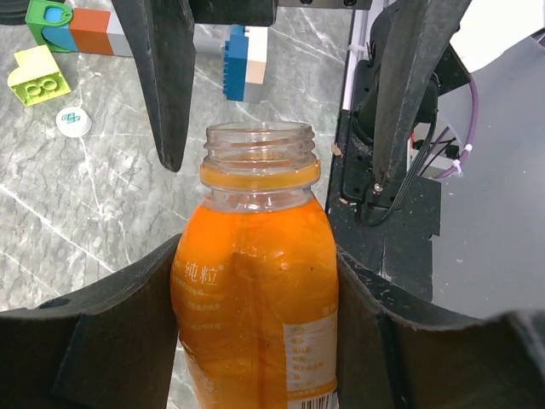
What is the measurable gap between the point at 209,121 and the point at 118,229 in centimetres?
15.0

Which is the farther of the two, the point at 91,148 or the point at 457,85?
the point at 91,148

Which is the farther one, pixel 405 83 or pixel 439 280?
pixel 439 280

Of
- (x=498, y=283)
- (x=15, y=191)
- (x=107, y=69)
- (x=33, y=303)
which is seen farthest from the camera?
(x=107, y=69)

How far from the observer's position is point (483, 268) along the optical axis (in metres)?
0.344

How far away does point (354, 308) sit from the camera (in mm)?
92

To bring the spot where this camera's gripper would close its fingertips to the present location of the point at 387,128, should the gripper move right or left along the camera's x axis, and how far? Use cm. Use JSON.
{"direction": "right", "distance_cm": 5.1}

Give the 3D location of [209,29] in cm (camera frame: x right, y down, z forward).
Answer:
(-7.9, -22.5, 42.1)

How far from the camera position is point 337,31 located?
45.5cm

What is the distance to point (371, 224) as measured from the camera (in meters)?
0.342

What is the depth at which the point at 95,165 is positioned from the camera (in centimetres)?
33.2

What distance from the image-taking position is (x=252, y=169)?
97 mm

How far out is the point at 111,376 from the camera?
2.91 inches

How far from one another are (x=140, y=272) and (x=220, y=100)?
31.7cm

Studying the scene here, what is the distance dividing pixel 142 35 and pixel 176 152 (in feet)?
0.150

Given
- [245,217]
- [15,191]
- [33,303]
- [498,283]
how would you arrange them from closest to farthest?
[245,217], [33,303], [15,191], [498,283]

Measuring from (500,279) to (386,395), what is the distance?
1.138 ft

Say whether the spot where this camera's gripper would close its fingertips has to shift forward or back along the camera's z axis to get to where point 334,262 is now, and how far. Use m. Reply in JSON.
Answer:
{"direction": "back", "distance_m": 0.043}

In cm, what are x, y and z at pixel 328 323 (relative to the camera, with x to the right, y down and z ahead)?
(1.8, 3.6, 10.2)

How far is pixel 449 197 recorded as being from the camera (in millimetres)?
372

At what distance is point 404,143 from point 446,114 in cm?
35.7

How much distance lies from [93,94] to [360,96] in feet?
1.002

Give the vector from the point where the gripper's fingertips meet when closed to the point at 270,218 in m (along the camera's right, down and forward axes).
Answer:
(0.006, -0.014, -0.050)

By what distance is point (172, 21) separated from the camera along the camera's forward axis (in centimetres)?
12.6

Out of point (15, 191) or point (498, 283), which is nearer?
point (15, 191)

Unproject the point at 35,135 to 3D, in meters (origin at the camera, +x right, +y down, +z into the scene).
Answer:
(-0.240, -0.072, 0.335)

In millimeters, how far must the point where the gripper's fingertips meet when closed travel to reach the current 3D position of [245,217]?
53
